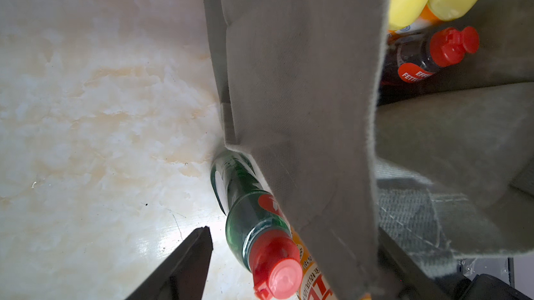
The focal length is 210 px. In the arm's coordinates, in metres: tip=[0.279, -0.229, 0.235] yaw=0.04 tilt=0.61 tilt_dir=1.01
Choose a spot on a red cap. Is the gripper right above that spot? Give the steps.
Red cap: at (274, 253)
Going straight down, the gripper lands at: (248, 192)
Gap right in the image ≈ 0.005 m
Gap up in the image ≈ -0.020 m
Image right, in the arm's axes = (cos(yaw), sin(yaw)) = (cos(0.04), sin(0.04)) = (0.999, 0.040)
Image up, in the arm's axes = (-sin(yaw), cos(yaw)) = (-0.040, 0.999)
Move = gap right * image right + gap up * image up = 0.005 * (0.999, 0.040) + (-0.020) * (-0.040, 0.999) = (0.006, -0.020) m
New position = tip + move = (0.279, -0.229) + (0.006, -0.020) = (0.285, -0.249) m
Distance to move = sqrt(0.006^2 + (-0.020)^2) = 0.021 m
Lined up (within 0.02 m)? 0.021 >= 0.02, so no
